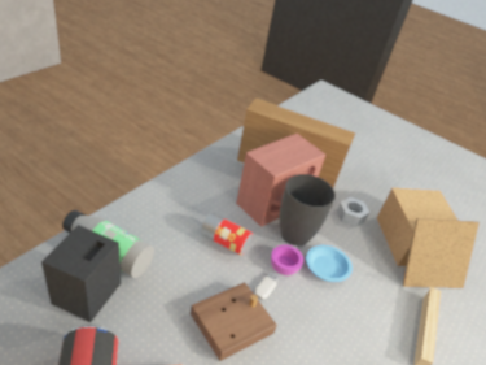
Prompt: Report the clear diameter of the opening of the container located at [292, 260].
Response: 3cm

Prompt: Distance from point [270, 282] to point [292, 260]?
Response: 6cm

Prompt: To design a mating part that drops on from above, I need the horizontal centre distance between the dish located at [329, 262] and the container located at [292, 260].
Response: 6cm

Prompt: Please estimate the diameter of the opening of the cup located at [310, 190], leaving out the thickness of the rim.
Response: 6cm

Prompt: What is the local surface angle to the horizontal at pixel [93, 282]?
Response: 89°

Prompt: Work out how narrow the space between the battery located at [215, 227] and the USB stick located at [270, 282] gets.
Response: 4cm

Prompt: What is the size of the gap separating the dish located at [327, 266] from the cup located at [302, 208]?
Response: 1cm

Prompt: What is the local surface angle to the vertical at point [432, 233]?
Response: 29°

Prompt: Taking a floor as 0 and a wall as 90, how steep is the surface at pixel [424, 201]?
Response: 0°

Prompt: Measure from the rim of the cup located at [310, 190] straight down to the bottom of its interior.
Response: 8cm

